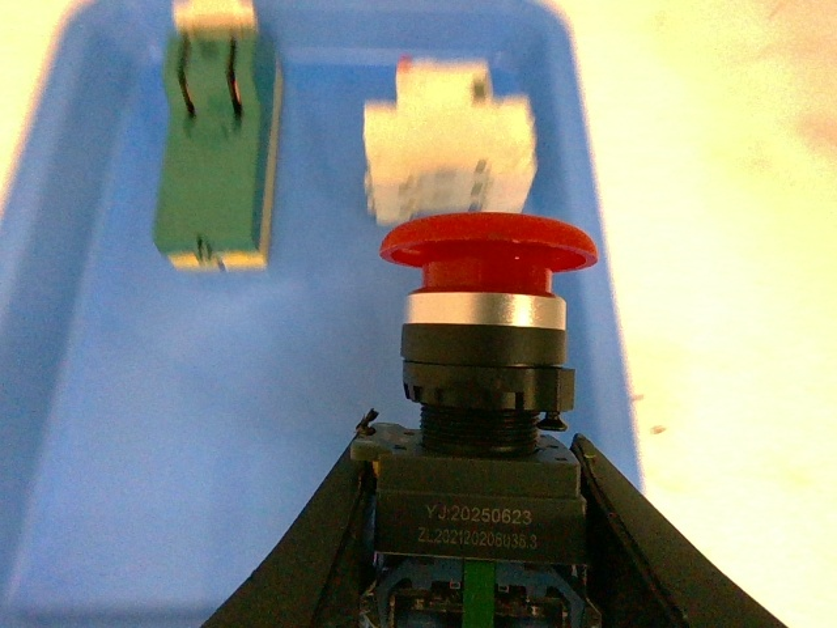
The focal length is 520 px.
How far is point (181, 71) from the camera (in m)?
0.242
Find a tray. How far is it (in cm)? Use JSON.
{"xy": [106, 394], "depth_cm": 22.6}
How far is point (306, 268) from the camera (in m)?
0.249
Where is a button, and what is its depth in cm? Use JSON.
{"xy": [483, 340], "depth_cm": 7.9}
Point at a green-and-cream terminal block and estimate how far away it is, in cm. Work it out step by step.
Pixel: (216, 172)
Opposite edges: (166, 131), (278, 139)
Size in the image = √((278 - 166)² + (139 - 131)²) = 112 px
Physical size ≈ 5.2 cm
Depth = focal length · physical size / size in the image = 520 · 5.2 / 112 = 24.1 cm
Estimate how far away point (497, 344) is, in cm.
7.9
